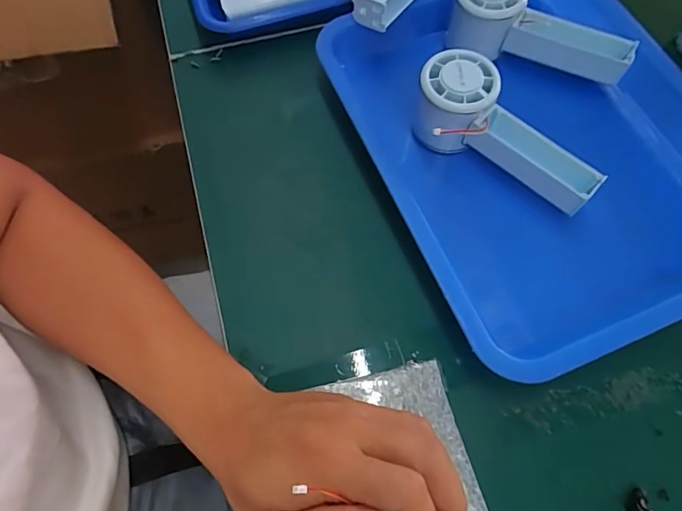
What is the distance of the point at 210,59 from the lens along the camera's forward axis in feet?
1.42

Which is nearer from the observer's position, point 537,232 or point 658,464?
point 658,464

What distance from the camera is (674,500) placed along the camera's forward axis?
293 mm

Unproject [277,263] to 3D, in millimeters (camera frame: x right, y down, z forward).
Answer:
(-48, 6, 358)

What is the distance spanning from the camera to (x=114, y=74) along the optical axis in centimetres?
53.8

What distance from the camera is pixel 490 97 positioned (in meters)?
0.34

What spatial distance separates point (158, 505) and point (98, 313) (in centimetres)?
22.4

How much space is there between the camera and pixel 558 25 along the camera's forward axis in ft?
1.27

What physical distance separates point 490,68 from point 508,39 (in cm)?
7.1

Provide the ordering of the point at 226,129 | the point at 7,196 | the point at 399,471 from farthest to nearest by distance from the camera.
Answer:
1. the point at 226,129
2. the point at 7,196
3. the point at 399,471

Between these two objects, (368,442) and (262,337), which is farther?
(262,337)

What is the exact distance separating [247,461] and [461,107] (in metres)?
0.27

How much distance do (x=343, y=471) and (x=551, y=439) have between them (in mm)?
162

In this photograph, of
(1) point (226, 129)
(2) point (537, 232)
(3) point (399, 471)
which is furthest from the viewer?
(1) point (226, 129)

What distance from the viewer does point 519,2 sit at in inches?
14.76

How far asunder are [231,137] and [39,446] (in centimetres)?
26.9

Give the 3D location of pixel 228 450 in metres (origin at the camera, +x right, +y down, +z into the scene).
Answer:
(-0.059, 0.101, 0.247)

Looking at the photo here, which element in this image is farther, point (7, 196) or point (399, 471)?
point (7, 196)

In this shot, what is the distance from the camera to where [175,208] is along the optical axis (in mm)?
975

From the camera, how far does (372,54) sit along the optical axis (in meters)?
0.41

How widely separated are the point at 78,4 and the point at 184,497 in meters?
0.47

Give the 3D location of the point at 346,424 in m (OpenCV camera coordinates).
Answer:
(0.003, 0.087, 0.245)

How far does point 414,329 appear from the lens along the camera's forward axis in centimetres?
33.5
